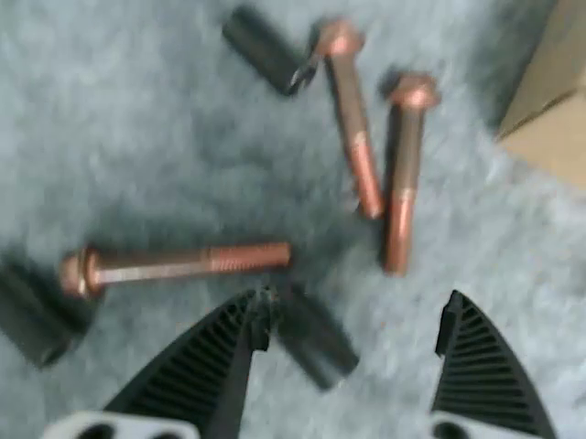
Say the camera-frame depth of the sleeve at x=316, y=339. Approx. 13.0 centimeters.
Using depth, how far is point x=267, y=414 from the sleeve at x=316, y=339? Approx. 3.2 centimeters.
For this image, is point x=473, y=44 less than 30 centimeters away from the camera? Yes.
